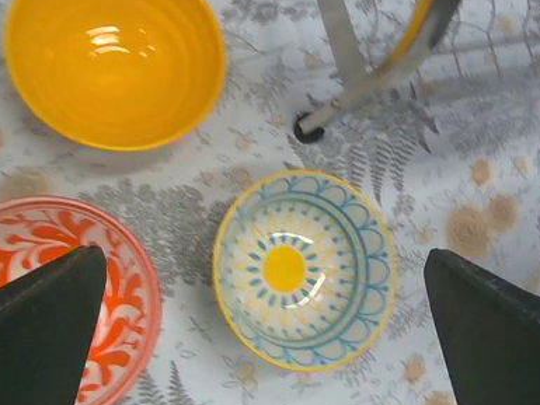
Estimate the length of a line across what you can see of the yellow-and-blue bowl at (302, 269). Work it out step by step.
True span ≈ 12.2 cm
Opposite edges: (305, 171), (305, 370)
Span in pixels = 370 - 171 = 199 px
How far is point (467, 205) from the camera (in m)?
0.452
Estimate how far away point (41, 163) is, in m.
0.343
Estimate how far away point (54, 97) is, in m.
0.326
